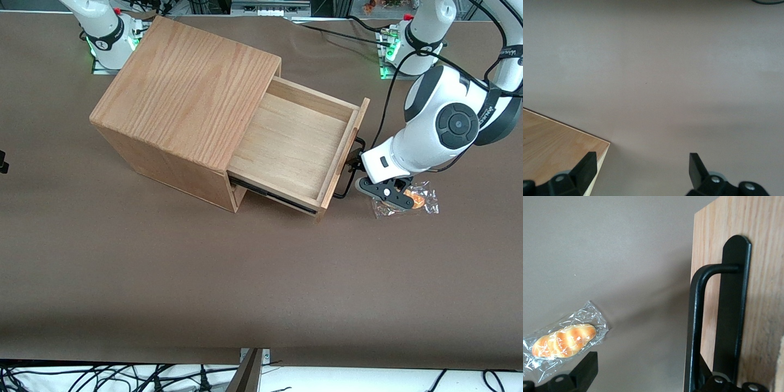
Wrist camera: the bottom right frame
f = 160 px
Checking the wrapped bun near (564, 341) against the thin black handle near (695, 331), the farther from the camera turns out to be the wrapped bun.
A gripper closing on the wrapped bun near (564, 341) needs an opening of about 2.4 inches.
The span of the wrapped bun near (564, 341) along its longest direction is 5.4 inches.
